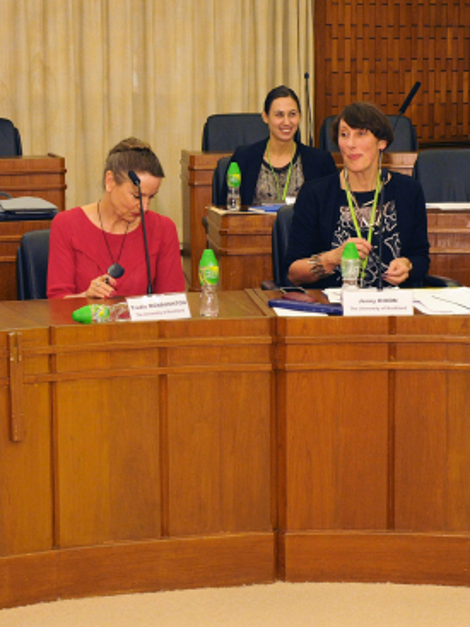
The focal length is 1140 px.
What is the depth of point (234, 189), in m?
5.355
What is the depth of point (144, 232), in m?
3.279
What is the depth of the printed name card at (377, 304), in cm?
291.6
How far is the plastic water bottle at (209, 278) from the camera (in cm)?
304.7
